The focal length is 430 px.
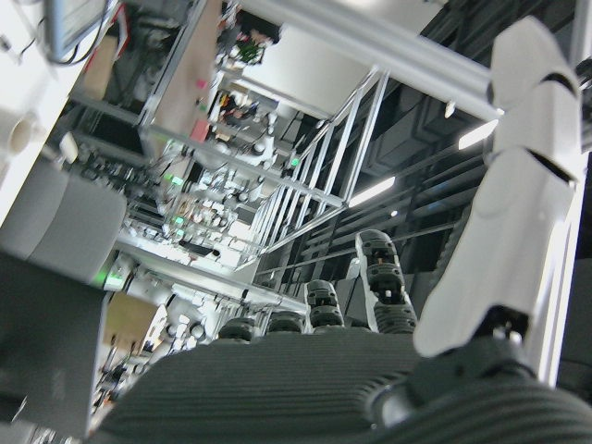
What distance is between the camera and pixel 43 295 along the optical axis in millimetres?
526

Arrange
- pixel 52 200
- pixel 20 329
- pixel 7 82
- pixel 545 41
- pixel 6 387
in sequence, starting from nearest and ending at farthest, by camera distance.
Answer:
1. pixel 545 41
2. pixel 20 329
3. pixel 6 387
4. pixel 7 82
5. pixel 52 200

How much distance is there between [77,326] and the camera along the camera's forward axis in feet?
1.829

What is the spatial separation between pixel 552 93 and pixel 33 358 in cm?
72.1

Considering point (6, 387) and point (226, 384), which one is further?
point (6, 387)

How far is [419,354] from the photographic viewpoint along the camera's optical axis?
0.096 m

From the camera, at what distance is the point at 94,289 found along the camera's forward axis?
51.2 centimetres

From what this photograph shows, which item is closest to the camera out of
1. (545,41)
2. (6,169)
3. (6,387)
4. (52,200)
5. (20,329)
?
(545,41)

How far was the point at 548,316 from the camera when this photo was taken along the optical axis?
90 millimetres

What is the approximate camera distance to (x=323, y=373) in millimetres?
95

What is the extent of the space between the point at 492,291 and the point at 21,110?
44.80 inches

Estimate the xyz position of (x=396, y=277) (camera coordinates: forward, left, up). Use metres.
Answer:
(0.210, -0.048, -0.026)

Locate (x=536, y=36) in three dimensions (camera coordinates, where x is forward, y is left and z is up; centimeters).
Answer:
(12.3, -6.9, 5.4)

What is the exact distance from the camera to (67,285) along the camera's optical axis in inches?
20.02

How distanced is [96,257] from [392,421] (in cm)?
185.2

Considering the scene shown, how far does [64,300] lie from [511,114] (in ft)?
1.808

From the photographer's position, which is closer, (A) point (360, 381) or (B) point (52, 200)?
(A) point (360, 381)

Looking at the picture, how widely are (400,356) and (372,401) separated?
2.0 centimetres

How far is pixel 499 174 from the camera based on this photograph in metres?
0.099

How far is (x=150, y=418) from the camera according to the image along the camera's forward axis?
0.084m

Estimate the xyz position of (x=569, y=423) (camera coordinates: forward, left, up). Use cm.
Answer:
(6.9, -4.4, -3.2)

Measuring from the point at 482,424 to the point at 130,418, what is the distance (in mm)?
64
